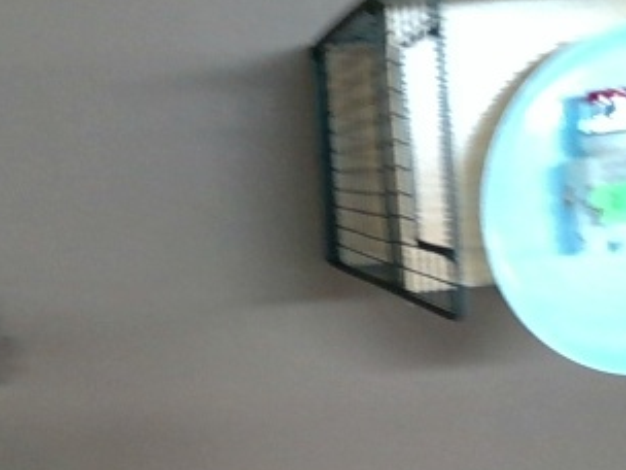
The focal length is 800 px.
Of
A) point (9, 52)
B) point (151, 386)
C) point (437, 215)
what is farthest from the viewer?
point (151, 386)

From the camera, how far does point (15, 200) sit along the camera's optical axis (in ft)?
1.77

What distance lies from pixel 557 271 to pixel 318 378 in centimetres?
21.4

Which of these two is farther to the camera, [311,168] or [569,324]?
[311,168]

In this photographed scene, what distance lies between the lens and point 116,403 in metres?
0.56

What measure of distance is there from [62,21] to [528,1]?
0.30 meters

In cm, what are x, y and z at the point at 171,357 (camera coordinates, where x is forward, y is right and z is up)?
(56.8, -10.3, -8.9)

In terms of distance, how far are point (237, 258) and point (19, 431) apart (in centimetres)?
20.1

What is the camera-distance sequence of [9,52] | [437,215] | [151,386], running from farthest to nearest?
1. [151,386]
2. [9,52]
3. [437,215]

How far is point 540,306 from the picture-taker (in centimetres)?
43.7

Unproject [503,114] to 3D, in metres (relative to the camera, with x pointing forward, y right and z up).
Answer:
(0.436, 0.099, 0.062)

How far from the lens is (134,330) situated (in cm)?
56.1

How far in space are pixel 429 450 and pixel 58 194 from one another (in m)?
0.34

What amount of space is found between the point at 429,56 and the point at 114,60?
232 mm

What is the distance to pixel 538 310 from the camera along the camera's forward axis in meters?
0.44

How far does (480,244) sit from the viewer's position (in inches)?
17.04

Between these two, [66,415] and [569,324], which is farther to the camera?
[66,415]

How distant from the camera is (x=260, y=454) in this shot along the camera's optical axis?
23.07 inches

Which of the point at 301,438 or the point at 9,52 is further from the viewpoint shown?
the point at 301,438

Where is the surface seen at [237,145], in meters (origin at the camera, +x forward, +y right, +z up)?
(0.567, -0.054, 0.062)

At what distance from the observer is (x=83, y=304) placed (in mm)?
553

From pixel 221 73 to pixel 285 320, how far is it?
0.595ft

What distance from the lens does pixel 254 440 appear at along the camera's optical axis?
1.916ft
